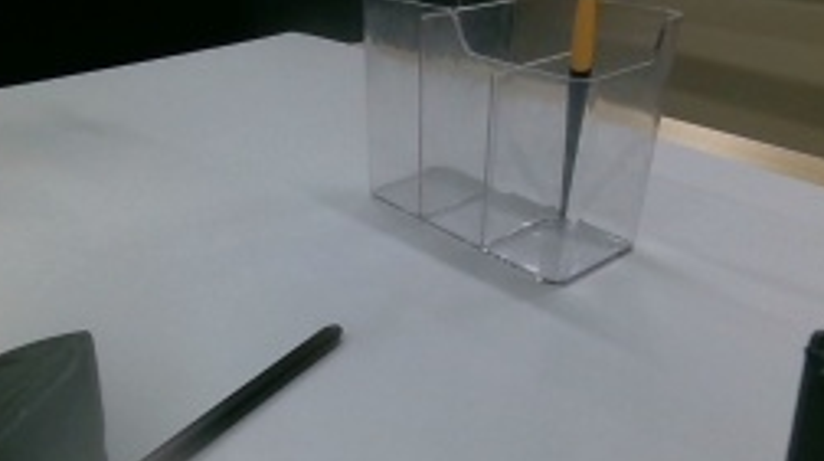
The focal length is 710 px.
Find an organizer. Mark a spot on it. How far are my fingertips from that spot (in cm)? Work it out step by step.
Where the fingertips would meet: pixel (437, 350), depth ~ 11.2 cm
Organizer: pixel (475, 89), depth ~ 28.3 cm
Ahead = object depth - fingertip depth = 28.3 - 11.2 = 17.1 cm
Right of the fingertips ~ 2.9 cm
Down from the fingertips ~ -9.4 cm
Distance = sqrt(ahead**2 + right**2 + down**2) = sqrt(17.1**2 + 2.9**2 + (-9.4)**2) = 19.7 cm
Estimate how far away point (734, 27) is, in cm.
139.3
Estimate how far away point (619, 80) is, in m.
0.255
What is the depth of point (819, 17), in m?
1.275
